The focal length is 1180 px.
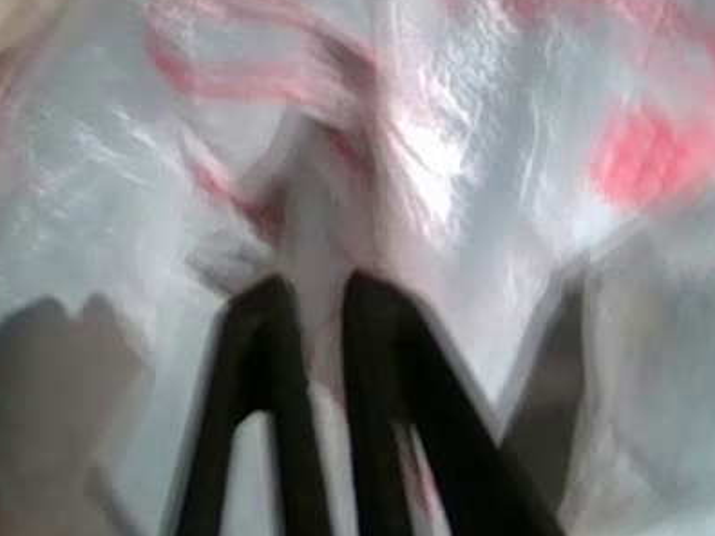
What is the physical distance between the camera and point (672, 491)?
0.25 meters

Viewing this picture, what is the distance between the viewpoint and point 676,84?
235mm

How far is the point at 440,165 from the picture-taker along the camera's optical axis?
213 mm

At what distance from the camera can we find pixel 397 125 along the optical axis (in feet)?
0.68

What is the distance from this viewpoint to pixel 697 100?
0.24 m

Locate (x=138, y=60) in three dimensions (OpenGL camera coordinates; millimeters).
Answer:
(-34, 32, -180)

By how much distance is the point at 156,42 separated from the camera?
0.598 ft

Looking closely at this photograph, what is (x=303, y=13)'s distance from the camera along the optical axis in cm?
19.7

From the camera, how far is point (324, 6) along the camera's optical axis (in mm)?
200

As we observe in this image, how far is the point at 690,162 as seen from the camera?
242 mm

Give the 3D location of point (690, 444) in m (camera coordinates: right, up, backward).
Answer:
(0.068, -0.037, -0.252)
